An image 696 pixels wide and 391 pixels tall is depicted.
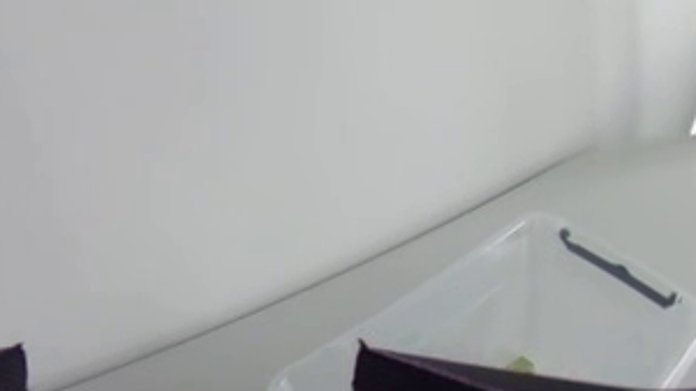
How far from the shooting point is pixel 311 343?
58.7 centimetres

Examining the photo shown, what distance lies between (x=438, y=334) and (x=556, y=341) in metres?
0.141

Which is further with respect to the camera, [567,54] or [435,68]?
[567,54]

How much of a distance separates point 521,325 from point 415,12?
363 mm

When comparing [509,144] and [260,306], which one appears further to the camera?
[509,144]

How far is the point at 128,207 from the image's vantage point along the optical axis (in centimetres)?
52.4

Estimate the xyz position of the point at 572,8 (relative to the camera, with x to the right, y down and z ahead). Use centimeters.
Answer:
(36.4, -28.1, 72.7)

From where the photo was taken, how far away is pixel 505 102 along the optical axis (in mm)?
726

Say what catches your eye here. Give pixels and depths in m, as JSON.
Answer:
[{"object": "container", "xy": [581, 299], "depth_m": 0.417}]

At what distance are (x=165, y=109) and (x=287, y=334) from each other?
0.296 m

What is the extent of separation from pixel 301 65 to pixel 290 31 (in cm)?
4.1

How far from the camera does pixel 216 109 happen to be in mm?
529

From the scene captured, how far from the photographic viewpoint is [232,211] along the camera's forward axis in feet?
1.926

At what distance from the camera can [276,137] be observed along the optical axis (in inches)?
22.67

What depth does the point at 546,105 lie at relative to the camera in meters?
0.773

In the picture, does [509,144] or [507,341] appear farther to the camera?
[509,144]

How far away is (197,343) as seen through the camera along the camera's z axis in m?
0.607

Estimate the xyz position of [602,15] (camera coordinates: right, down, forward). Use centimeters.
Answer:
(44.3, -29.2, 76.9)
